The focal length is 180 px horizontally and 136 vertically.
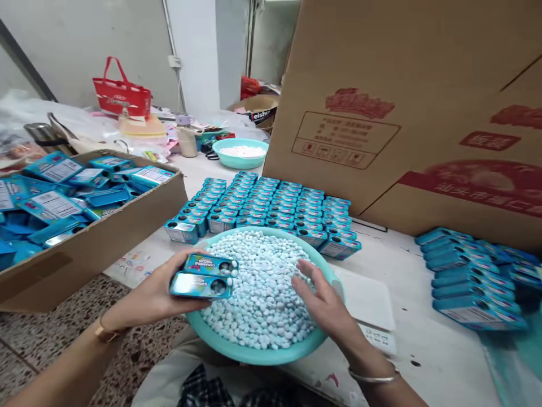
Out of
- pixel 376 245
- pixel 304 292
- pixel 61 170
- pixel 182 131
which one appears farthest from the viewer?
pixel 182 131

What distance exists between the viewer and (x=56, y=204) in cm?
35.4

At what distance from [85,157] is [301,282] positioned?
0.769m

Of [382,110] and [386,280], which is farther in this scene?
[386,280]

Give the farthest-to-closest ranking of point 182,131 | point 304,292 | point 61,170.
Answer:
point 182,131 → point 61,170 → point 304,292

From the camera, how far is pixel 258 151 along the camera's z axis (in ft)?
3.428

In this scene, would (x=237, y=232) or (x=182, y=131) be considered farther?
(x=182, y=131)

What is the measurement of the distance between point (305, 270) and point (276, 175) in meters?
0.492

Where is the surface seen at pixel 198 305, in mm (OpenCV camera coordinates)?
(-98, 182, 225)

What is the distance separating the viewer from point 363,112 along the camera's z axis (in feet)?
1.528

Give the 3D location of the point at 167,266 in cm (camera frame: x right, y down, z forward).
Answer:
(-14.2, 11.4, 22.2)

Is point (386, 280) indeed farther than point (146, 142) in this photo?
No

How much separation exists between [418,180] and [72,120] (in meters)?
1.328

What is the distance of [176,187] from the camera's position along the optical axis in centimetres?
50.9

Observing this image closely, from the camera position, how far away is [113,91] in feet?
2.469

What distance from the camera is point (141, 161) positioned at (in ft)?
1.745

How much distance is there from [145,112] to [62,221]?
0.959 meters

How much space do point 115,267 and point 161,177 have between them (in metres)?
0.336

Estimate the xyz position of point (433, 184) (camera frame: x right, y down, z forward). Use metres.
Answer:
(0.428, -0.067, 0.545)

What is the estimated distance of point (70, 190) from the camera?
41.4 centimetres

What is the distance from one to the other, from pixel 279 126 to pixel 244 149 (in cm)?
51.6

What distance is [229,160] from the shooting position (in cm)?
88.7

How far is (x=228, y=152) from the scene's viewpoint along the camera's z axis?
0.973 m
